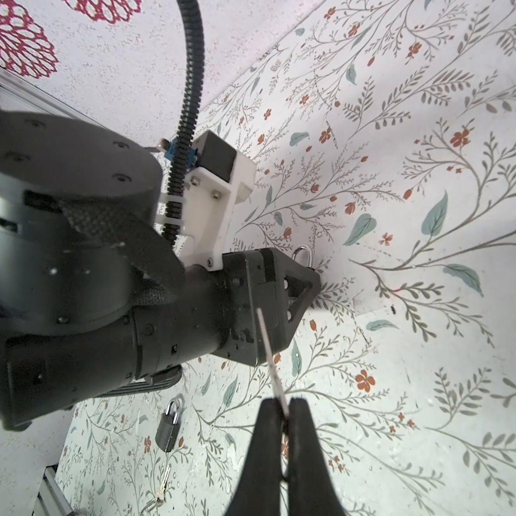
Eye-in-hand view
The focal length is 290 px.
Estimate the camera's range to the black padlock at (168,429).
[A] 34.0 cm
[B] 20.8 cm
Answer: [A]
